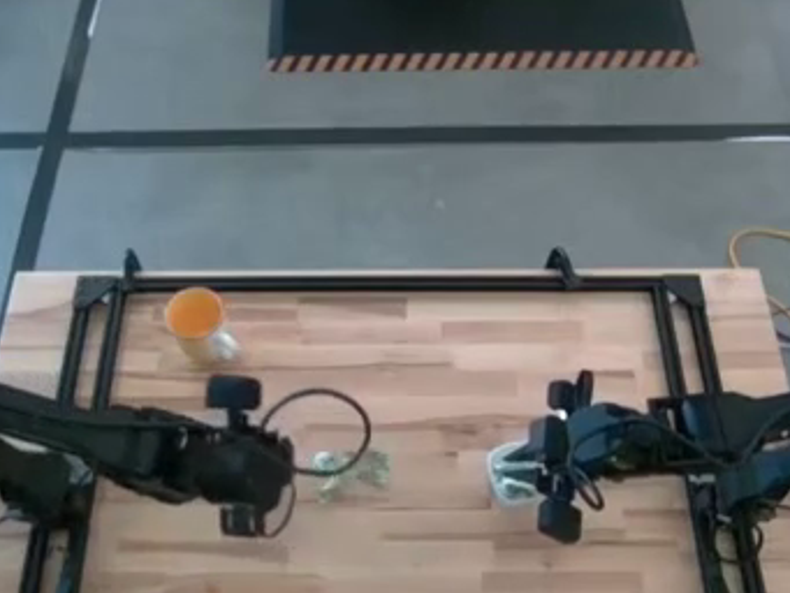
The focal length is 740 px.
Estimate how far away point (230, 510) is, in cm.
85.5
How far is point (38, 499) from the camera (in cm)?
88.1
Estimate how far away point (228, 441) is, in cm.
82.4
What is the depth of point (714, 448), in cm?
72.9
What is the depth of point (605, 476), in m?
0.82
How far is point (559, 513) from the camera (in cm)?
82.2
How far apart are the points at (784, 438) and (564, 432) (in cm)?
21.5
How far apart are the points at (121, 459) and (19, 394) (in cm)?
11.0
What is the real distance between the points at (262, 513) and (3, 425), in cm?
30.1
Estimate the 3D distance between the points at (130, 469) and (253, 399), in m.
0.19
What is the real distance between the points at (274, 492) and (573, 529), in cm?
34.2
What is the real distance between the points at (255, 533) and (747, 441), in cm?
52.9
